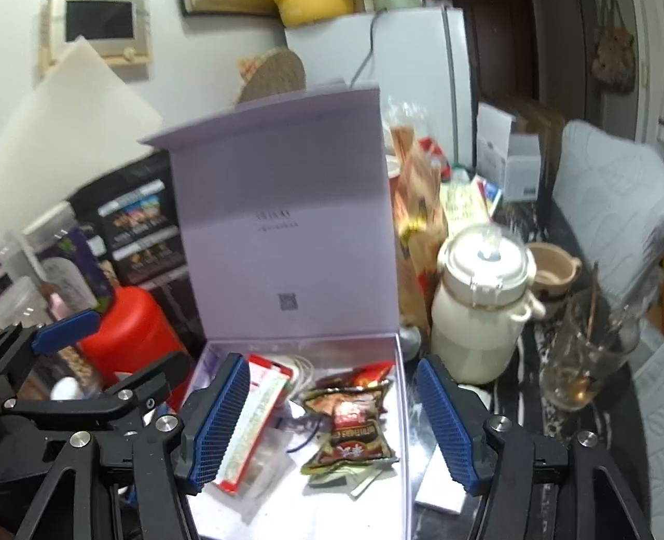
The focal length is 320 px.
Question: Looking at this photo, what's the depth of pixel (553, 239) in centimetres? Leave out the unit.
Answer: 49.8

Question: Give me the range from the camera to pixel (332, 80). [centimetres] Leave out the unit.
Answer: 80.0

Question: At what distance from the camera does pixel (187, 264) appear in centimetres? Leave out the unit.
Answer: 34.2

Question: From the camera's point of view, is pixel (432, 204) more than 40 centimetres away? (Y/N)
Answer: N

